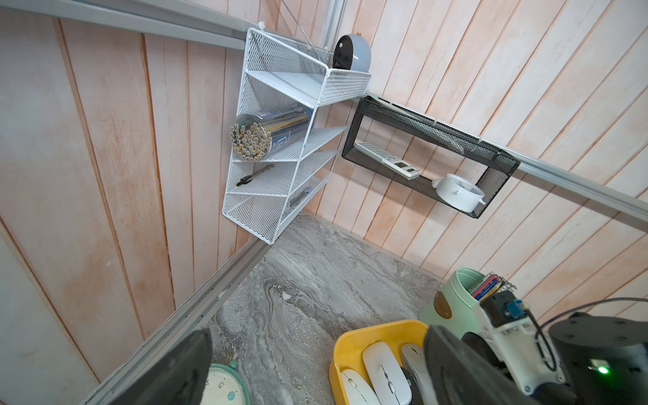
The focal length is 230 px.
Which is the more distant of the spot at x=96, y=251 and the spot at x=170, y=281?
The spot at x=170, y=281.

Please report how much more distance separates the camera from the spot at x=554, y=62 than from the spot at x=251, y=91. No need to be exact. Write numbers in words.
Ten centimetres.

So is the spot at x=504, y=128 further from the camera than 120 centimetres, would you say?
No.

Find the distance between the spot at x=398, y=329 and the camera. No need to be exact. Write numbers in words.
Forty-six centimetres.

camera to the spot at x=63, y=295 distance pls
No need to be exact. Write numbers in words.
Twenty-five centimetres.

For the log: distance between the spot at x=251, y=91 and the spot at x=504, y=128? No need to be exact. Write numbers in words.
Fifty-six centimetres.

